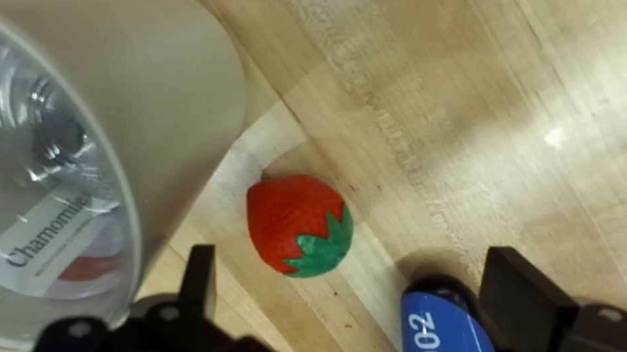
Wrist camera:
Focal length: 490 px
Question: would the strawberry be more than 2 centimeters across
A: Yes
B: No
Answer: A: Yes

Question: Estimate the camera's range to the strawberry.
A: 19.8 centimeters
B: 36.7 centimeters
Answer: A: 19.8 centimeters

